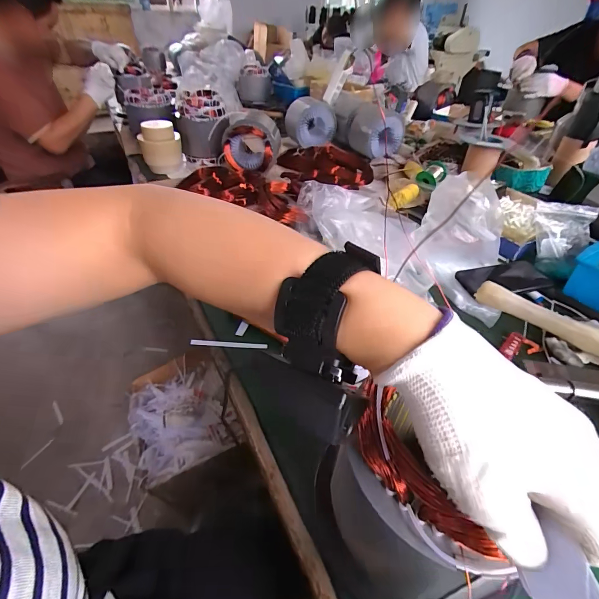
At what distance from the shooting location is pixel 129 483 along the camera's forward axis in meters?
1.14

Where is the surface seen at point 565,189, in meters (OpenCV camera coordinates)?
(0.719, -0.297, 0.917)

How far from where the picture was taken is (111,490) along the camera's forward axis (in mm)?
1119

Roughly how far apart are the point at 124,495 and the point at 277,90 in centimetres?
204.7

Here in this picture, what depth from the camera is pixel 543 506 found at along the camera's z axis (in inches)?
5.66

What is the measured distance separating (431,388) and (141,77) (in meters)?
1.94

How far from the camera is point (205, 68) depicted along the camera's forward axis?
163.9 centimetres

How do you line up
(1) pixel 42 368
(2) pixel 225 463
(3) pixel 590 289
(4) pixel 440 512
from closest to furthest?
(4) pixel 440 512 → (3) pixel 590 289 → (2) pixel 225 463 → (1) pixel 42 368

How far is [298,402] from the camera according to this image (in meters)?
0.43

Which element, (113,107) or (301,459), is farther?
(113,107)

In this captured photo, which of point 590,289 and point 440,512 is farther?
point 590,289

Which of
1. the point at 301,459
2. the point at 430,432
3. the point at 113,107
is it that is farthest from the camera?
the point at 113,107

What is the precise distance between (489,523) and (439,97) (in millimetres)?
2015

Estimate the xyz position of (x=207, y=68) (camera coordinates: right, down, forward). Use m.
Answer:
(-0.440, -1.102, 1.623)

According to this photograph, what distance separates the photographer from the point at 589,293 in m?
0.61

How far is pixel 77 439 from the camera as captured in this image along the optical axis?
4.232ft

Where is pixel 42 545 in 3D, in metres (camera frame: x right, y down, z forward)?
(-0.160, 0.153, 0.211)

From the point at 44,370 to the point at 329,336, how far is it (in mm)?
1742

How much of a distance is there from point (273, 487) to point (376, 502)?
0.589 feet

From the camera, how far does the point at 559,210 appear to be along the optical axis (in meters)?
0.68

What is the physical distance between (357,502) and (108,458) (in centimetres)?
121.1

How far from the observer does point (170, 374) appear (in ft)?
3.79

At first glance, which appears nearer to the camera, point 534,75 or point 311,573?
point 311,573
